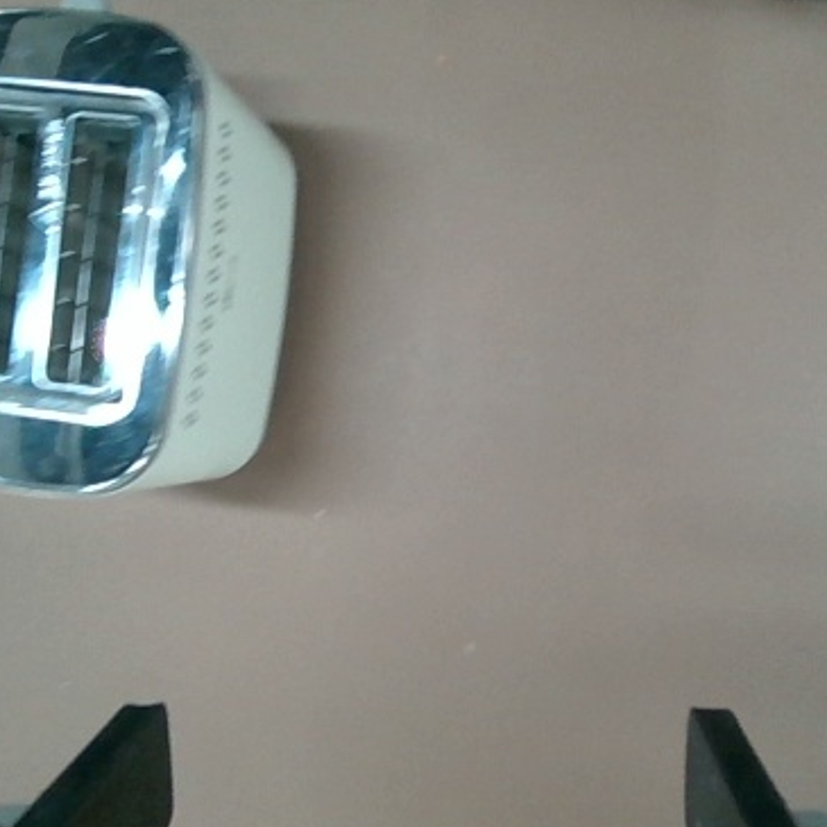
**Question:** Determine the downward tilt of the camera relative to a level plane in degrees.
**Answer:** 80

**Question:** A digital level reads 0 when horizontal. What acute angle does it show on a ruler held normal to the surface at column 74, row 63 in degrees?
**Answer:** 86

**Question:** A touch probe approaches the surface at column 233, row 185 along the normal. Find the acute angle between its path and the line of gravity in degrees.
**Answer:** 89

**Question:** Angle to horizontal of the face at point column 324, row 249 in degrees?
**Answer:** 0

